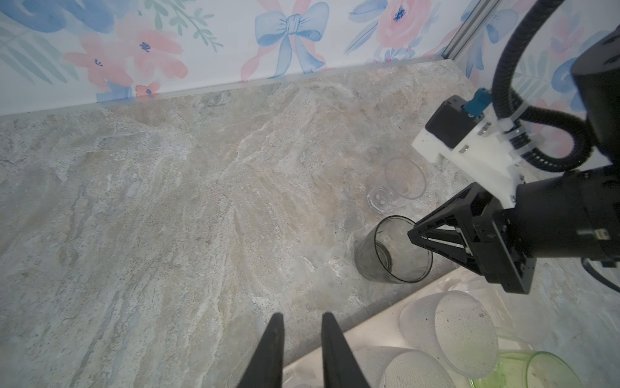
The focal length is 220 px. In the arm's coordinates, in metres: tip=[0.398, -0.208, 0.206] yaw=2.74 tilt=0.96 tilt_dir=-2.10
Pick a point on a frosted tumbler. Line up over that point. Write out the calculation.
Frosted tumbler: at (446, 324)
Where the gripper would land: (274, 322)
Gap right in the image ≈ 0.171 m
Gap up in the image ≈ -0.002 m
Image right, in the arm's axes = (cos(yaw), sin(yaw)) = (cos(2.74), sin(2.74)) = (-0.920, 0.391)
Image up, in the arm's axes = (-sin(yaw), cos(yaw)) = (-0.391, -0.920)
Move = gap right · image right + gap up · image up = 0.171 · (-0.920, 0.391) + (-0.002) · (-0.391, -0.920) = (-0.157, 0.069) m
Goal = tip + move = (0.398, -0.208) + (-0.157, 0.069) = (0.241, -0.139) m
Distance to move = √((-0.157)² + 0.069²) = 0.171 m
Lined up before the move (within 0.02 m)? 0.171 ≥ 0.02, so no
